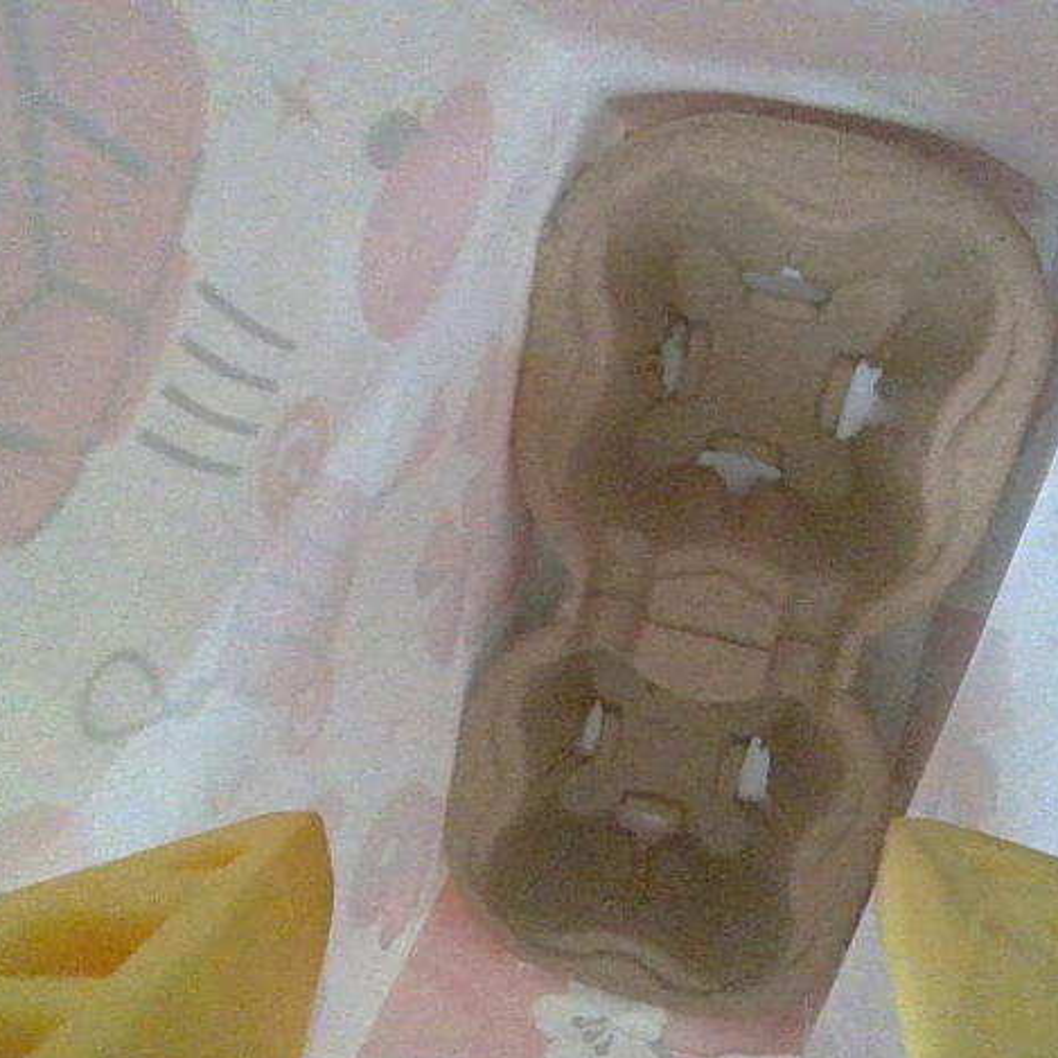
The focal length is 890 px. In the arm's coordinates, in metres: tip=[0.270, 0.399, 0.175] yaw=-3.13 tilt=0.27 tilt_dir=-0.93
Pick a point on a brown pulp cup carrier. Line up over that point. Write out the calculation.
Brown pulp cup carrier: at (756, 565)
Going straight down, the gripper lands at: (683, 567)
Offset right in the image ≈ 0.016 m
Offset up in the image ≈ 0.001 m
Image right, in the arm's axes = (cos(yaw), sin(yaw)) = (cos(-3.13), sin(-3.13)) = (-1.000, -0.012)
Image up, in the arm's axes = (-sin(yaw), cos(yaw)) = (0.012, -1.000)
Move = offset right * image right + offset up * image up = 0.016 * (-1.000, -0.012) + 0.001 * (0.012, -1.000) = (-0.016, -0.001) m
Target = tip + move = (0.270, 0.399) + (-0.016, -0.001) = (0.254, 0.398) m
Distance to move = sqrt((-0.016)^2 + (-0.001)^2) = 0.016 m
Lined up to begin with (within 0.02 m)? 0.016 < 0.02, so yes
